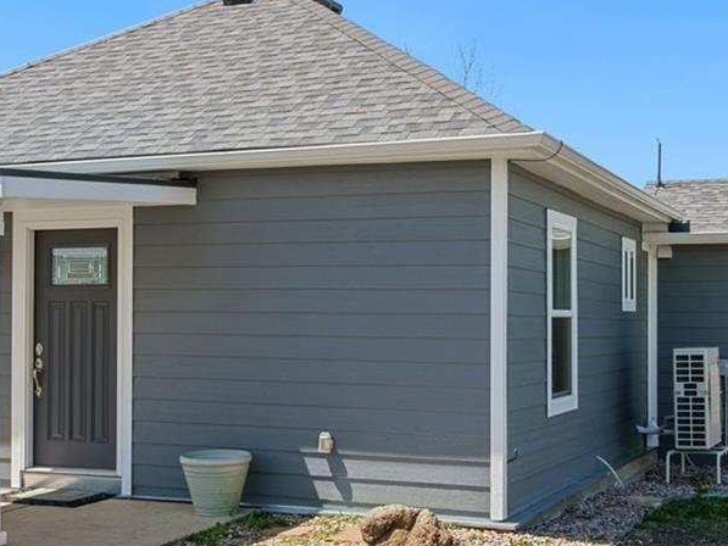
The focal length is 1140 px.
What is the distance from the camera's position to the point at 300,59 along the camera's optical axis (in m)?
9.79

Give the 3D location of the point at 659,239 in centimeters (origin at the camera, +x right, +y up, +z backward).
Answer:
(324, 37, -1257)

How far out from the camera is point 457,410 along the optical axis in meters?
7.99

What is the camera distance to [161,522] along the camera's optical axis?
8.06m

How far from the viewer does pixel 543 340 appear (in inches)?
350

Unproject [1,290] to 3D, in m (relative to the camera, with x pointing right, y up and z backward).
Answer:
(-2.99, -0.14, -9.33)

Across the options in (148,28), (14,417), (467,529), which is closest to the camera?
(467,529)

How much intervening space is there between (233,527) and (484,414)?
1912mm

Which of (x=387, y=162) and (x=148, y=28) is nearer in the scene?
(x=387, y=162)

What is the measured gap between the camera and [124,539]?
7.51 meters

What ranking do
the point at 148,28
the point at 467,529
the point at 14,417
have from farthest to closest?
the point at 148,28, the point at 14,417, the point at 467,529

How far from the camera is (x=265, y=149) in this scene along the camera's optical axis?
26.9 ft

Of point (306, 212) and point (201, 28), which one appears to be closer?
point (306, 212)

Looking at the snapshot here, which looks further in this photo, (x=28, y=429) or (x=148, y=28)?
(x=148, y=28)

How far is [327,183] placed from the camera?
8.33 m

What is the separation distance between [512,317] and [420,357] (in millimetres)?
728

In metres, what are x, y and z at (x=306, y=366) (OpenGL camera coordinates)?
(-0.43, -0.69, -8.43)

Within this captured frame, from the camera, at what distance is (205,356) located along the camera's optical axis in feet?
28.7

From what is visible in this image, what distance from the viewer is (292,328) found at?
27.7 ft

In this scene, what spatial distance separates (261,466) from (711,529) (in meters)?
3.43

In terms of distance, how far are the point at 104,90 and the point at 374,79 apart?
272 centimetres

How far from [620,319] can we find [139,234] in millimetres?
5250

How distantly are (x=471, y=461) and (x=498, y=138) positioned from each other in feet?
7.42
